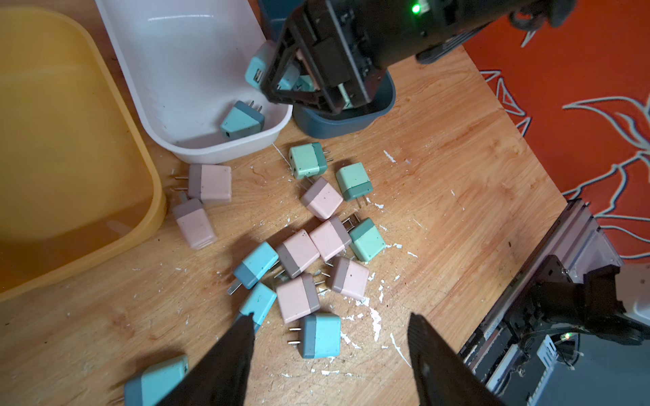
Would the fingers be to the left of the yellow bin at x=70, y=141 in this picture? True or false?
false
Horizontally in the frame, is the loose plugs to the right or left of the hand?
left
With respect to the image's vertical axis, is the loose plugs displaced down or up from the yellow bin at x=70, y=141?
down
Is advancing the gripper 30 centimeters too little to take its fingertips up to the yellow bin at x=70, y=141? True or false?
false
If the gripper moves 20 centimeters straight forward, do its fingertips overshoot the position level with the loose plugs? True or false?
true
